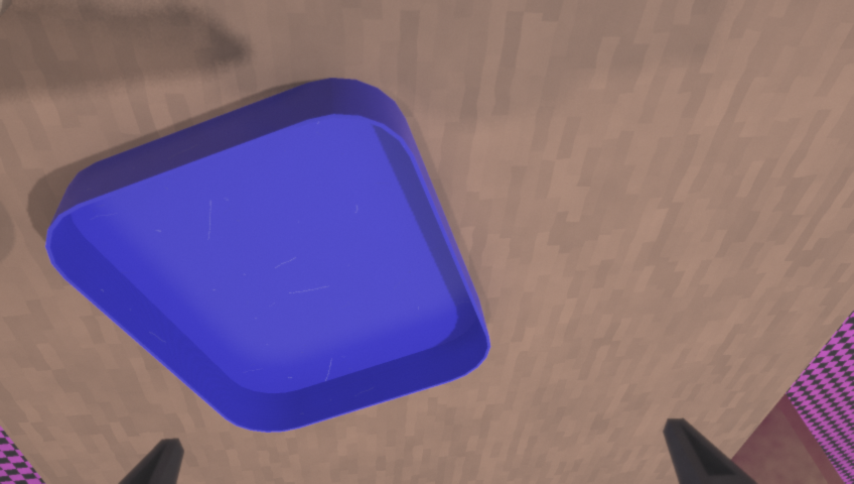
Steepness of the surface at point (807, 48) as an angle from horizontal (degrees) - 0°
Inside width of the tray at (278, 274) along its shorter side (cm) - 18 cm
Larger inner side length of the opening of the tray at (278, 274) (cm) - 22 cm
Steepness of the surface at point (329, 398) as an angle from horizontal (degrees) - 90°
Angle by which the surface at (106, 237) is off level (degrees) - 0°
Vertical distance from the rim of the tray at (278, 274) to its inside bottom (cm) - 3 cm
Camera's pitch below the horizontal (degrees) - 46°
